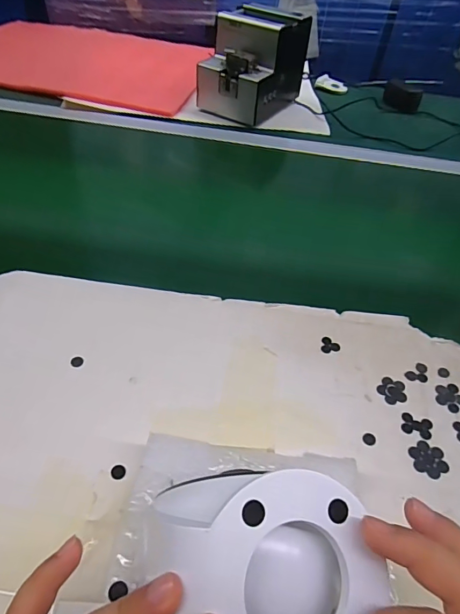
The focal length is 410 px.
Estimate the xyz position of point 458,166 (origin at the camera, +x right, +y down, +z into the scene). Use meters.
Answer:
(0.434, -0.266, 0.781)

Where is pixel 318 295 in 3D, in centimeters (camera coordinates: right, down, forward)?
(28.1, -3.8, 131.2)

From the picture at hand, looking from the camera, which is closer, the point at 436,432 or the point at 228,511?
the point at 228,511

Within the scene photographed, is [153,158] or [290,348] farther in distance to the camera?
[153,158]

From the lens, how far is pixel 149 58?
0.918 m

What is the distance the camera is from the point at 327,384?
375 millimetres

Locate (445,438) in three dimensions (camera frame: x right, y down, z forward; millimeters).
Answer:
(181, 110, 349)

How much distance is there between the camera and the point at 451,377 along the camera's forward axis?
388 mm

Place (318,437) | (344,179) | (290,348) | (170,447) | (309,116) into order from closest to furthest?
1. (170,447)
2. (318,437)
3. (290,348)
4. (309,116)
5. (344,179)

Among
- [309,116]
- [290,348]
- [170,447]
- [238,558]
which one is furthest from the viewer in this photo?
[309,116]

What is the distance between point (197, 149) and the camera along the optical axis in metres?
1.205

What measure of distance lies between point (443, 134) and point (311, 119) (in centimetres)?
24.1

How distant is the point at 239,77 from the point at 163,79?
226mm

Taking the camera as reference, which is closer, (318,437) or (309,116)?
(318,437)

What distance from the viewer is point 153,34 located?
1.005 metres

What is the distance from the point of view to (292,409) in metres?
0.356

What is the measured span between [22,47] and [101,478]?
3.326 ft

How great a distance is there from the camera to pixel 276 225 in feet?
4.202

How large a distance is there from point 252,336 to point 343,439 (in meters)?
0.123

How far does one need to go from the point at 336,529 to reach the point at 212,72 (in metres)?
0.732

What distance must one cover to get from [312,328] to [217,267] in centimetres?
94.4

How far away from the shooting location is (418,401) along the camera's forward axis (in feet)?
1.214

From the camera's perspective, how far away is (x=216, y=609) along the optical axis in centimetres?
15.7
